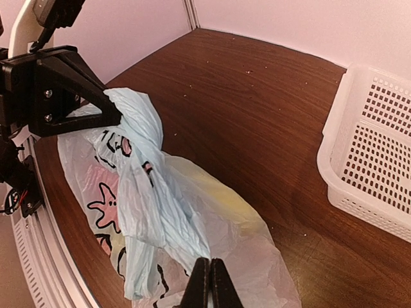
Straight-line range from the fingertips to the knot @ 142,144: 3.3 inches.
